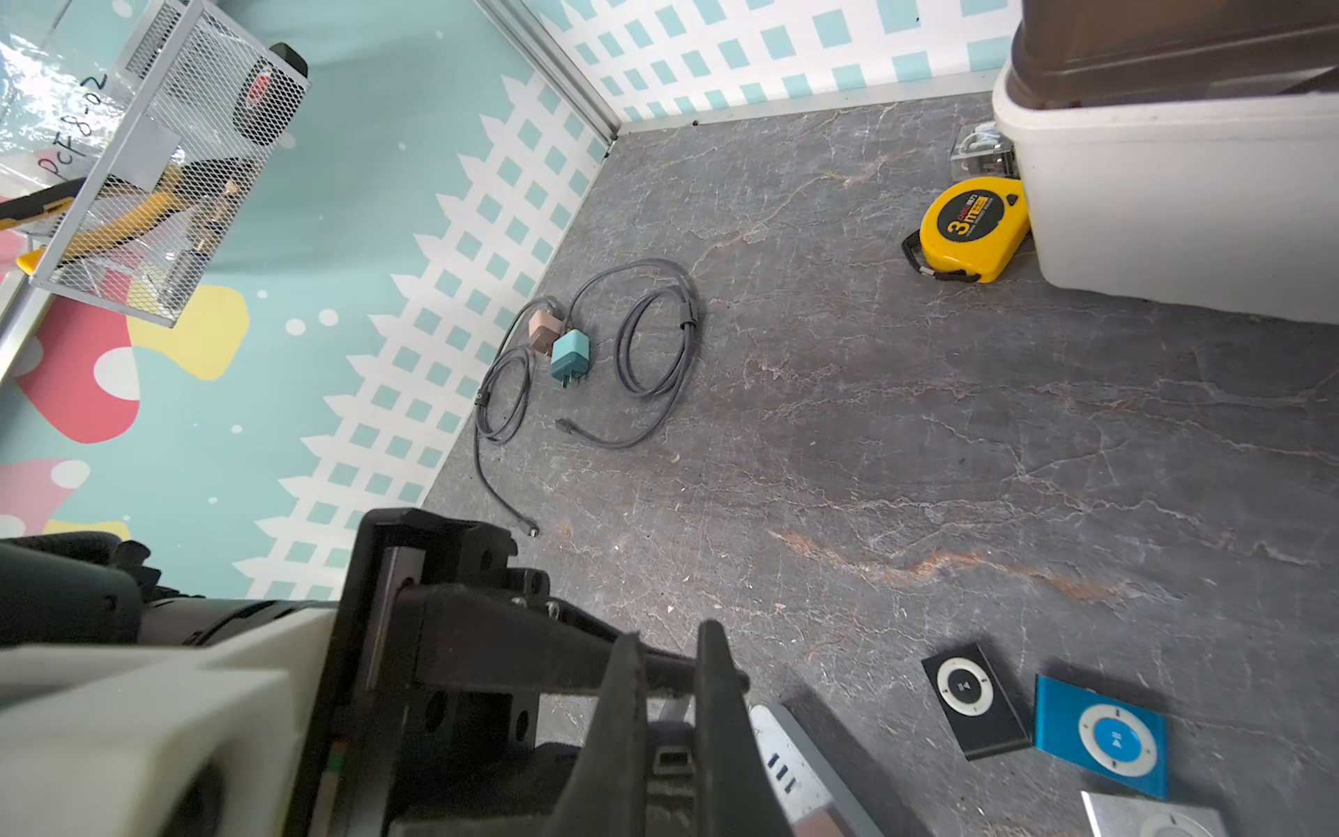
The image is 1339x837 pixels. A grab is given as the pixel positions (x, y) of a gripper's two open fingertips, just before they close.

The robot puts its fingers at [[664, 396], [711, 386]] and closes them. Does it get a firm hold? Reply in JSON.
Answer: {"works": false, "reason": "slips"}

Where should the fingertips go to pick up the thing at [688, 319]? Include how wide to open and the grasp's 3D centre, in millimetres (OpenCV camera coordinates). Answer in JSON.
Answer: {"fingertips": [[669, 334], [714, 318]], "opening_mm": 52, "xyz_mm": [30, -70, 446]}

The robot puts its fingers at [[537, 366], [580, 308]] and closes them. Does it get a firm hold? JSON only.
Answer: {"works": true}

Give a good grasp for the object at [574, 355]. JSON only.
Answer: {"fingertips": [[543, 376], [583, 322]]}

